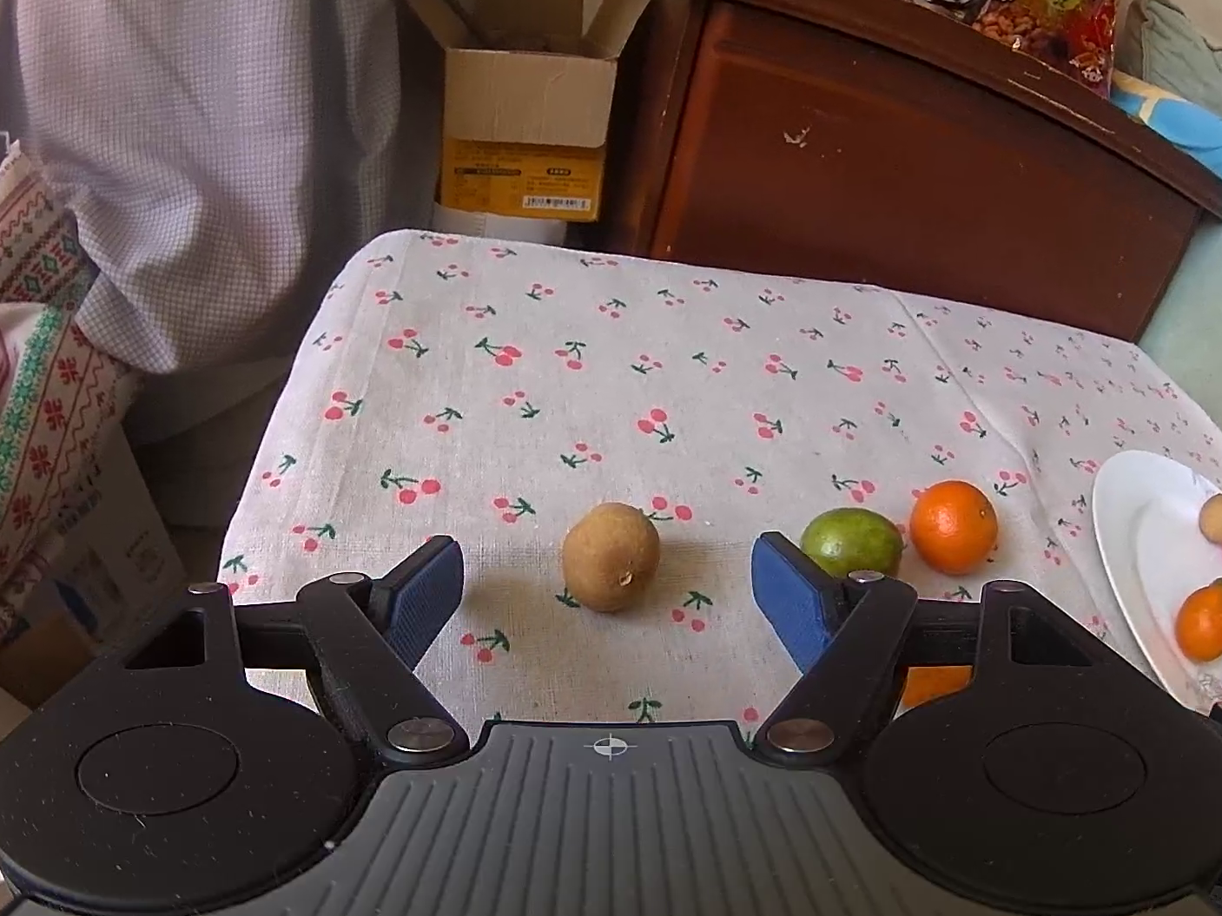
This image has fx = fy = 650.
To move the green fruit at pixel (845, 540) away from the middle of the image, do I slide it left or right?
Right
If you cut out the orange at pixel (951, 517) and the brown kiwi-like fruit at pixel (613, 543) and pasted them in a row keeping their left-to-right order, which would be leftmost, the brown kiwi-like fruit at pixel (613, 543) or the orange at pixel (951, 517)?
The brown kiwi-like fruit
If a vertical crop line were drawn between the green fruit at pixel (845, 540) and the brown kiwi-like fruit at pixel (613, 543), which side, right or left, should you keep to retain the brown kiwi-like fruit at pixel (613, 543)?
Left
